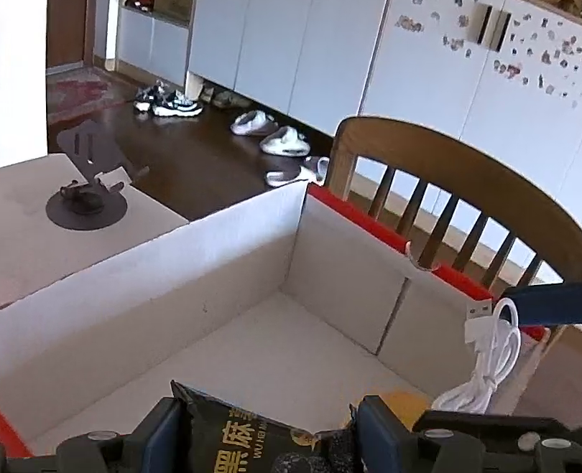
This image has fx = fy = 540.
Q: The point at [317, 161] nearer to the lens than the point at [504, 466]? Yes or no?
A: No.
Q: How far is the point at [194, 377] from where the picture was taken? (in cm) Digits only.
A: 37.0
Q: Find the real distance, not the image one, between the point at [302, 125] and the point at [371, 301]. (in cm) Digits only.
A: 206.2
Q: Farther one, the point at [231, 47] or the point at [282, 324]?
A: point at [231, 47]
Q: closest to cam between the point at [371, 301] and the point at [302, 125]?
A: point at [371, 301]
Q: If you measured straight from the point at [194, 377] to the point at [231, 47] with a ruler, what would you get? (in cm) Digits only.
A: 227.0
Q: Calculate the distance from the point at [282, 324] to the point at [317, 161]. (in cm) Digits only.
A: 190.9
